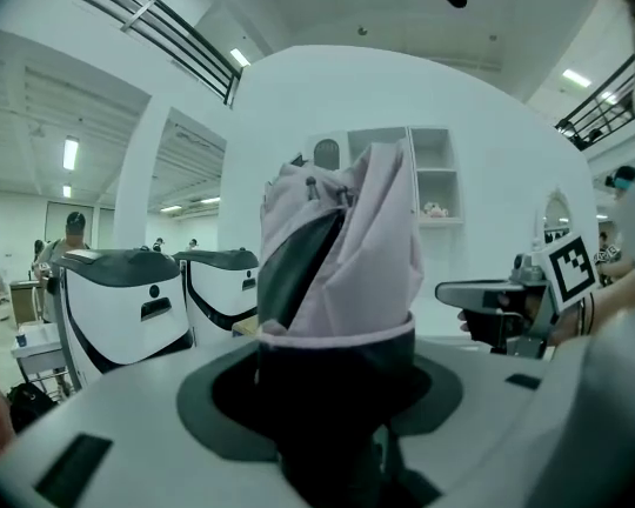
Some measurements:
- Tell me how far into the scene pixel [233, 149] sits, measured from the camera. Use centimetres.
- The camera is 168.8 centimetres from pixel [233, 149].
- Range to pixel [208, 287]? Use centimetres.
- 97.6 centimetres.
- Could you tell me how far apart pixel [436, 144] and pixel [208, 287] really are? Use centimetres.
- Looks like 179.0 centimetres.
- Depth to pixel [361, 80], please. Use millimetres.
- Roughly 1138 millimetres from the viewpoint.
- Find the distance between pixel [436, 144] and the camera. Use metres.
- Somewhere near 0.977 metres.
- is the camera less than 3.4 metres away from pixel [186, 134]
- yes
